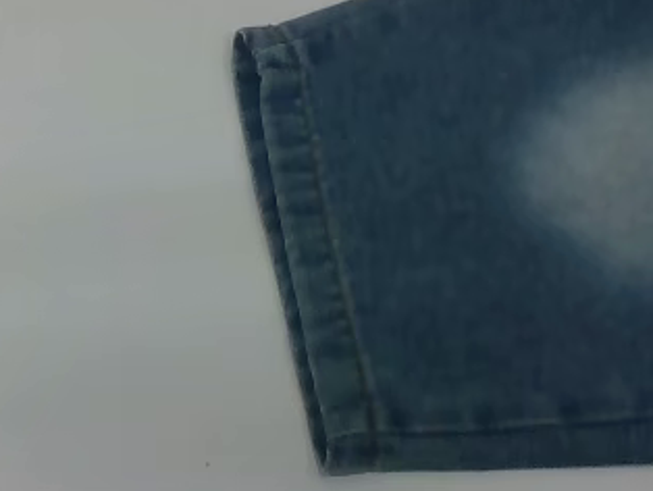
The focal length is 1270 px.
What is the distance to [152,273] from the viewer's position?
0.362 metres

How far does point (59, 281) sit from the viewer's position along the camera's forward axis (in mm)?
358

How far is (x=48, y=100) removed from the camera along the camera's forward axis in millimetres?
386

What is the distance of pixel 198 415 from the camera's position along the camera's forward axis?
1.124 feet

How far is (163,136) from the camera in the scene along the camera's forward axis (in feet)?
1.259

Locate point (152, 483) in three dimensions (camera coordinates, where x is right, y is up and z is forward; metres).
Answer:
(-0.046, -0.063, 0.332)

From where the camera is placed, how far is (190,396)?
345 millimetres

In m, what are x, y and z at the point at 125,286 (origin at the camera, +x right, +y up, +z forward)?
(-0.057, -0.011, 0.359)

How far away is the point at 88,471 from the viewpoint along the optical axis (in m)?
0.333

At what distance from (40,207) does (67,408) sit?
6.4 centimetres

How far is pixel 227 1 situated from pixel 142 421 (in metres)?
0.144

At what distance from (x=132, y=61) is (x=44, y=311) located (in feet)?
0.290

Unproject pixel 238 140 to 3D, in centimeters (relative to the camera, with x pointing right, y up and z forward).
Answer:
(-2.7, 3.2, 38.5)

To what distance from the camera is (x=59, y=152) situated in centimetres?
37.8

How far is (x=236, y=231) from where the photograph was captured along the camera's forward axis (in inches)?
14.59

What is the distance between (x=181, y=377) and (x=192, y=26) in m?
0.119

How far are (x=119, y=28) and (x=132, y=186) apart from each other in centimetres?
5.7

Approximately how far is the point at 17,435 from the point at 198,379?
51 mm
